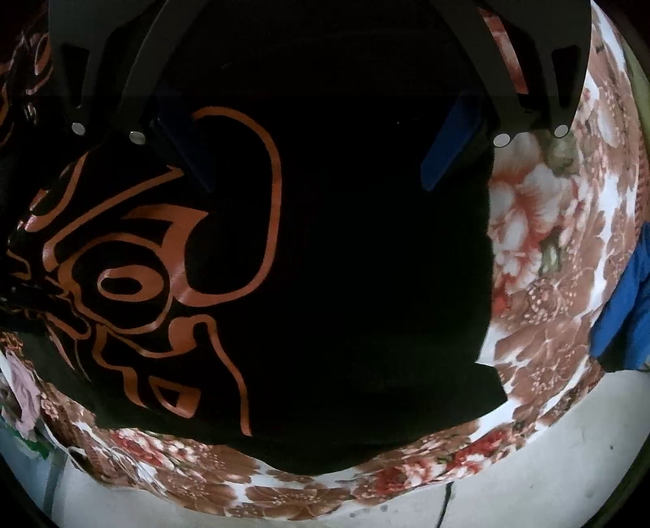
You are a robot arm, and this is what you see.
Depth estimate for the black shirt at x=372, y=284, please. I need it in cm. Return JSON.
{"estimate_cm": 11.2}
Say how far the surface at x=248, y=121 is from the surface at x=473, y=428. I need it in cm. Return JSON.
{"estimate_cm": 42.8}
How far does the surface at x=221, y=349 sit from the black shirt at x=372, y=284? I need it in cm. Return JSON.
{"estimate_cm": 8.4}
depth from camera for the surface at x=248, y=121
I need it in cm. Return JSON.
{"estimate_cm": 9.2}
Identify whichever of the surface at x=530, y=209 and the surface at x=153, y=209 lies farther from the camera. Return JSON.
{"estimate": "surface at x=530, y=209"}
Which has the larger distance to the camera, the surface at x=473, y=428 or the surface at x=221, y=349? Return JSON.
{"estimate": "surface at x=473, y=428"}
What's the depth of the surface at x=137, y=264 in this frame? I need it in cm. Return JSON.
{"estimate_cm": 10.8}
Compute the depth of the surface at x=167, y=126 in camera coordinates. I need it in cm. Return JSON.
{"estimate_cm": 6.1}
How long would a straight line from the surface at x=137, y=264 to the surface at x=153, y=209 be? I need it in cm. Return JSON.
{"estimate_cm": 3.2}
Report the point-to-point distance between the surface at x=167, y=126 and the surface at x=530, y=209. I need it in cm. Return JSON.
{"estimate_cm": 20.6}
